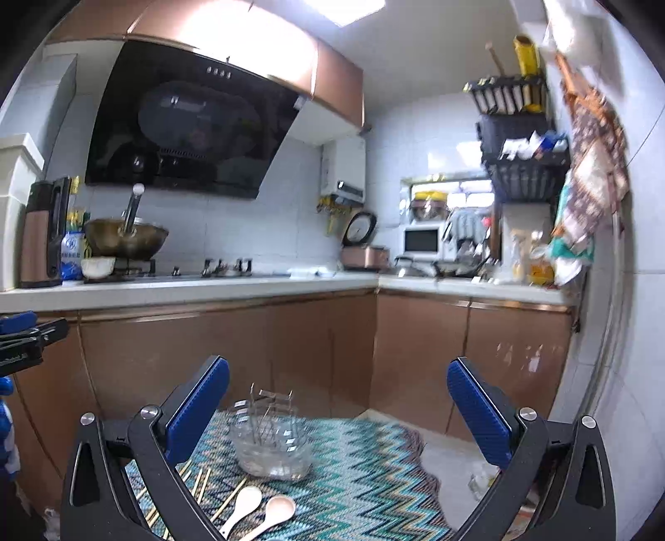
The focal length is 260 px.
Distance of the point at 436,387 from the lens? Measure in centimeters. 102.5
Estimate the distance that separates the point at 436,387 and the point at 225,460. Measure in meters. 0.924
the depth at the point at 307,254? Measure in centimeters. 161.7
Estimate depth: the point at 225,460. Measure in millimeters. 396
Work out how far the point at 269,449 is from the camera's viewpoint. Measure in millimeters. 355
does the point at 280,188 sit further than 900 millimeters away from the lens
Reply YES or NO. YES
